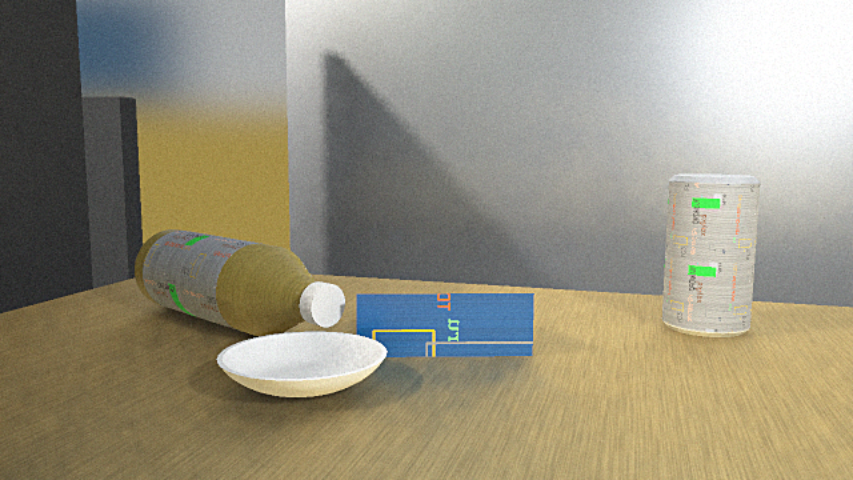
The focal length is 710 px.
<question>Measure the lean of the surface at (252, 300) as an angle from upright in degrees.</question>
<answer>0</answer>
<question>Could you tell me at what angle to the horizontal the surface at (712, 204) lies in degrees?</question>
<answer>90</answer>
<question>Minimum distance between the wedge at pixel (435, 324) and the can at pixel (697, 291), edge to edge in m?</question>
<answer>0.12</answer>
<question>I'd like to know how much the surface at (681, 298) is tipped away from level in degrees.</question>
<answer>90</answer>
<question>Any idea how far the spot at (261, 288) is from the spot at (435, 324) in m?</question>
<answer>0.13</answer>
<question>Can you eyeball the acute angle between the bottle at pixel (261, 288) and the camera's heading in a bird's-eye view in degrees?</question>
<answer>47</answer>
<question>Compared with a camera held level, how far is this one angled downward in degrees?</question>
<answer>8</answer>
